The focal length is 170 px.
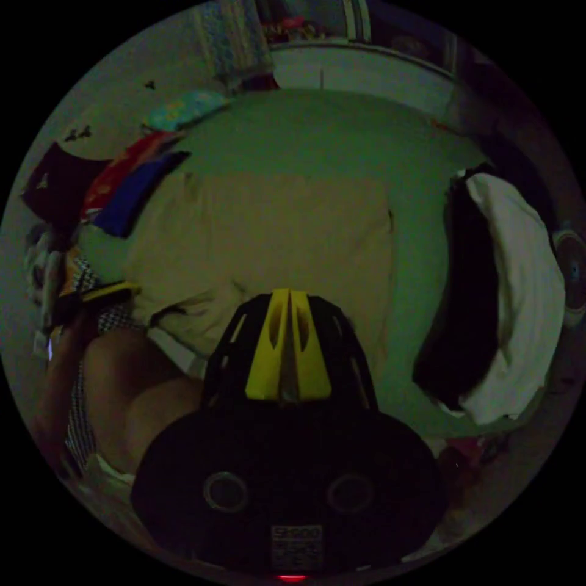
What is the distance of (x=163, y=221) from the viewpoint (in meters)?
0.283

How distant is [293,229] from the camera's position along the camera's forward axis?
23.8 centimetres

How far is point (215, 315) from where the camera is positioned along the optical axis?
214 millimetres

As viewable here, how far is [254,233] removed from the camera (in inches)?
9.61

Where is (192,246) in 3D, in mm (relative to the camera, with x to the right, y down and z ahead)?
(-171, -88, 251)

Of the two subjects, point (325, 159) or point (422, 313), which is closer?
point (422, 313)

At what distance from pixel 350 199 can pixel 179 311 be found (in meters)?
0.323

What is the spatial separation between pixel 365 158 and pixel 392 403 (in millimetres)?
453

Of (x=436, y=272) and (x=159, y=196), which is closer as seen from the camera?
(x=436, y=272)

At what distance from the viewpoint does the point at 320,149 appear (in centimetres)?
30.0

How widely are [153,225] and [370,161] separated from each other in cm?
50.0

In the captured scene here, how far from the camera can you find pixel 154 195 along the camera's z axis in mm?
332

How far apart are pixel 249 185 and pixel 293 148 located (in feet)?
0.542

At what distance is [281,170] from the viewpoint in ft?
0.923

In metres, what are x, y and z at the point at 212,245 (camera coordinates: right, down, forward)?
(-0.131, -0.084, 0.246)

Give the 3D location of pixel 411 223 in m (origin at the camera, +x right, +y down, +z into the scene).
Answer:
(0.191, -0.123, 0.226)

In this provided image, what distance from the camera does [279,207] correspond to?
0.254 m

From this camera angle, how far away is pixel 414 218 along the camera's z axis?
229mm

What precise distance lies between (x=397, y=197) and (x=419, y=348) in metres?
0.256

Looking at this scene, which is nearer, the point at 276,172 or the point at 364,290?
the point at 364,290

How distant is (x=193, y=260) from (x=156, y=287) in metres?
0.088
